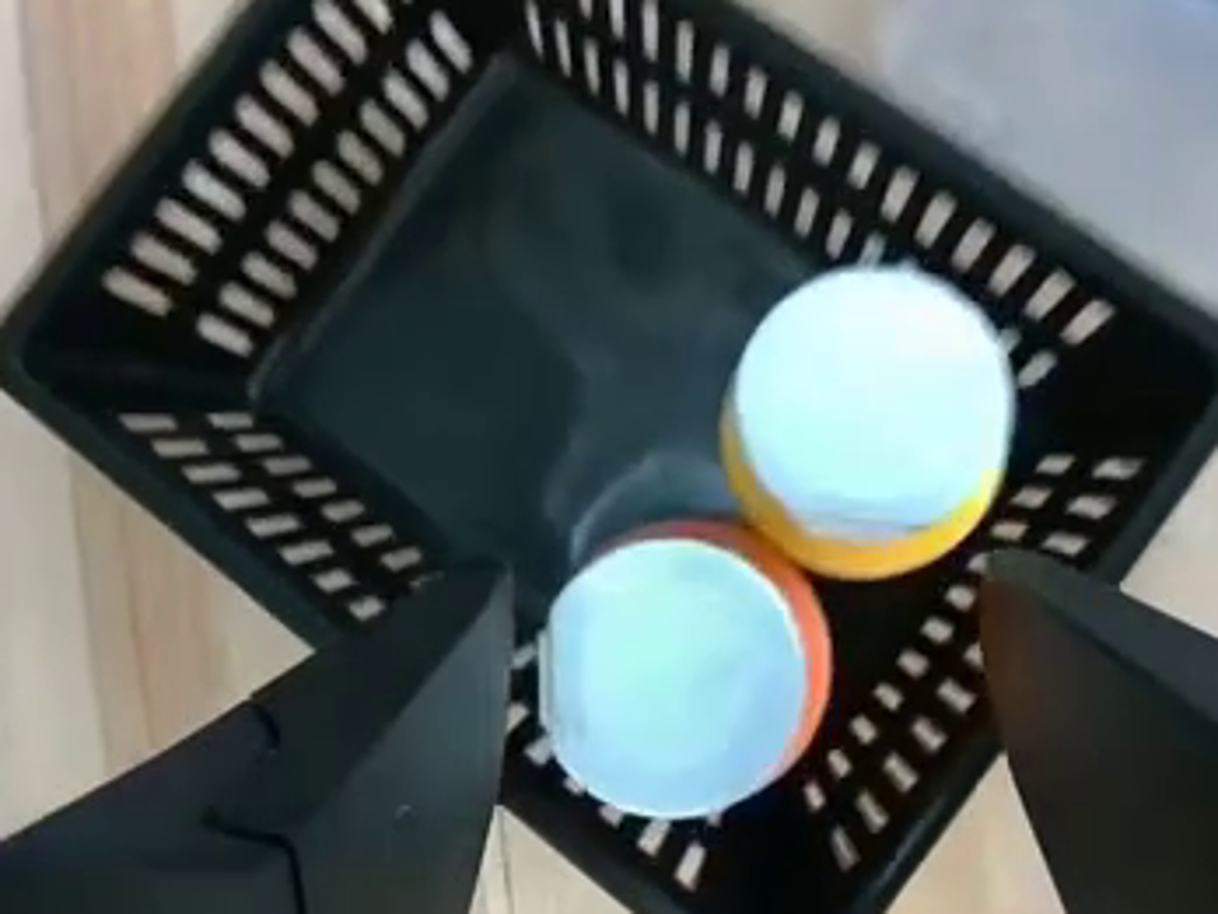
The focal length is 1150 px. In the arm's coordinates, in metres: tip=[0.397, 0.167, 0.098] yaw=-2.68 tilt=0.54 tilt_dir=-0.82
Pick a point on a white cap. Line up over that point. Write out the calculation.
White cap: pixel (869, 376)
Spot straight below the gripper: (782, 616)
Offset right in the image ≈ 0.008 m
Offset up in the image ≈ 0.024 m
Image right, in the arm's axes = (cos(yaw), sin(yaw)) = (cos(-2.68), sin(-2.68)) = (-0.895, -0.445)
Image up, in the arm's axes = (-sin(yaw), cos(yaw)) = (0.445, -0.895)
Move = offset right × image right + offset up × image up = 0.008 × (-0.895, -0.445) + 0.024 × (0.445, -0.895) = (0.004, -0.025) m
New position = tip + move = (0.397, 0.167) + (0.004, -0.025) = (0.401, 0.142) m
Length of the move = √(0.004² + (-0.025)²) = 0.025 m
Lined up before the move (within 0.02 m)? 0.025 ≥ 0.02, so no
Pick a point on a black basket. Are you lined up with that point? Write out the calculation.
Black basket: pixel (418, 271)
Spot straight below the gripper: (782, 616)
Offset right in the image ≈ -0.077 m
Offset up in the image ≈ 0.064 m
Image right, in the arm's axes = (cos(yaw), sin(yaw)) = (cos(-2.68), sin(-2.68)) = (-0.895, -0.445)
Image up, in the arm's axes = (-sin(yaw), cos(yaw)) = (0.445, -0.895)
Move = offset right × image right + offset up × image up = -0.077 × (-0.895, -0.445) + 0.064 × (0.445, -0.895) = (0.097, -0.023) m
New position = tip + move = (0.397, 0.167) + (0.097, -0.023) = (0.494, 0.144) m
Length of the move = √(0.097² + (-0.023)²) = 0.100 m
Lined up (within 0.02 m)? 0.100 ≥ 0.02, so no
